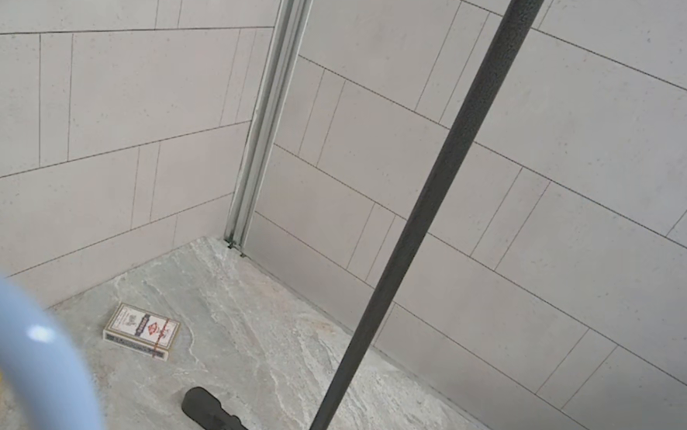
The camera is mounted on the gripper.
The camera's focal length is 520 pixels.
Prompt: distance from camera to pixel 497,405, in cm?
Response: Somewhere near 83.3 cm.

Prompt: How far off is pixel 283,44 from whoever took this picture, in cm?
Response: I'd say 86.4 cm.

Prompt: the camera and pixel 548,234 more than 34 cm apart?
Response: yes

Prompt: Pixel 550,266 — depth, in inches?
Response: I'd say 30.1 in.

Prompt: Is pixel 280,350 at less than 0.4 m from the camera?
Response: no

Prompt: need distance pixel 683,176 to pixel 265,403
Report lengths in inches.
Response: 21.5 in

